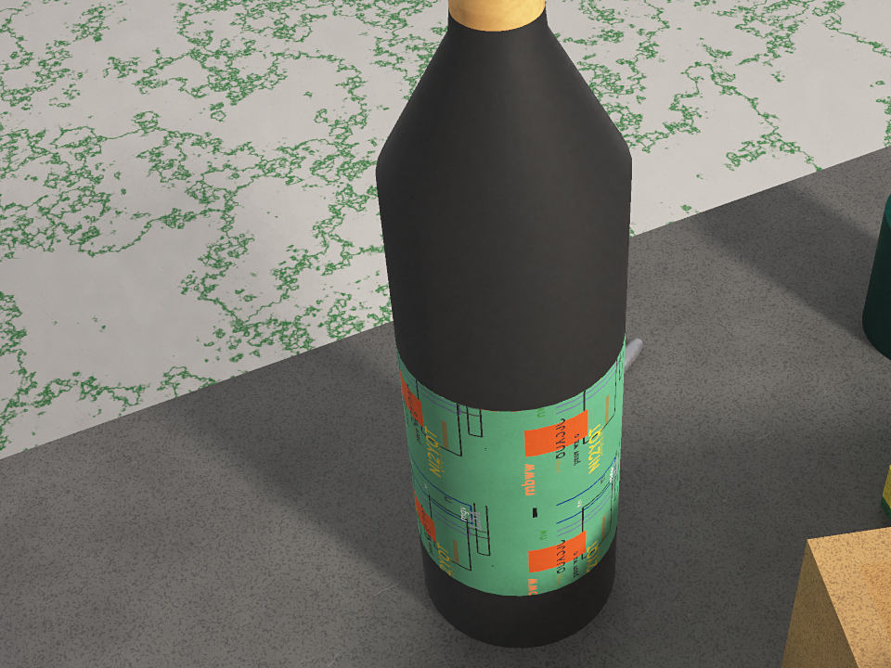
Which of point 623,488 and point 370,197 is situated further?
point 370,197

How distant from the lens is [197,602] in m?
0.634

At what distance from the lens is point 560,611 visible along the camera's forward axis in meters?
0.592

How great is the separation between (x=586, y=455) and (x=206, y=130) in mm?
1762

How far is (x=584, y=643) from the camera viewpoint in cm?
60.6

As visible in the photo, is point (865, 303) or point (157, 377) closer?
point (865, 303)

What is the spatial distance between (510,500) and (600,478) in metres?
0.040

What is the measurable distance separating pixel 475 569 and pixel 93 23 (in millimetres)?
2080

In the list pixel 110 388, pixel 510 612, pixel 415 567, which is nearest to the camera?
pixel 510 612

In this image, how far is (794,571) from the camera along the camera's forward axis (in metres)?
0.626

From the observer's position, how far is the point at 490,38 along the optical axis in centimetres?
42.1

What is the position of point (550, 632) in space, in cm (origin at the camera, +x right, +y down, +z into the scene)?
(4.6, 13.0, 60.1)

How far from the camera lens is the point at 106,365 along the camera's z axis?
6.016 ft

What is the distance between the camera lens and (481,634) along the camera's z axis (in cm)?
60.6

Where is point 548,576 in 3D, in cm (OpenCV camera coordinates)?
(4.2, 10.0, 57.1)

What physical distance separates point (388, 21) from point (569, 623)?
1.914 meters

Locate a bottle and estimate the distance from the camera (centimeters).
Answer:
(510, 324), 46.7 centimeters

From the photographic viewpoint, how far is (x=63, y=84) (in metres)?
2.312
